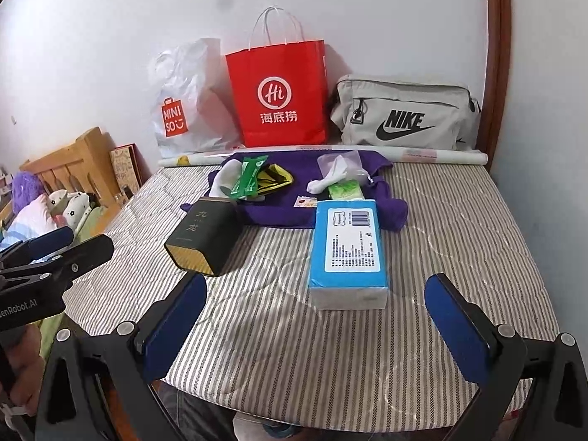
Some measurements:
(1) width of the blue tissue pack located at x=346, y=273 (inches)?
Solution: Somewhere near 3 in.
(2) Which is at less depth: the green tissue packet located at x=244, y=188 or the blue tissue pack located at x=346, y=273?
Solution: The blue tissue pack is closer to the camera.
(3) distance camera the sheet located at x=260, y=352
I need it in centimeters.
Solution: The camera is 26 cm from the sheet located at x=260, y=352.
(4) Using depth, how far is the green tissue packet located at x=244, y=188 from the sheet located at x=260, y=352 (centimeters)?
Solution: Best guess: 28 cm.
